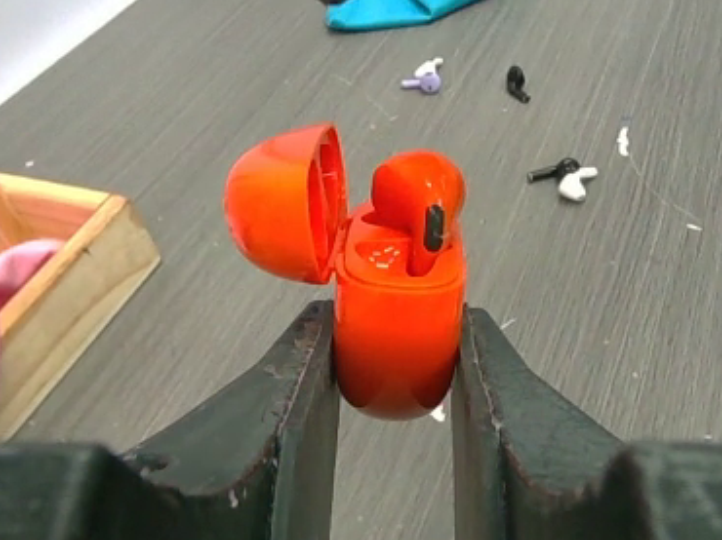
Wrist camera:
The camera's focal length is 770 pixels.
> In the camera image, which way should you not move to go from the red earbud at [420, 186] toward the lid, right or left?
Right.
> Tracing a straight line with your finger from the lid toward the red earbud at [420, 186], do you move left or right?
Right.
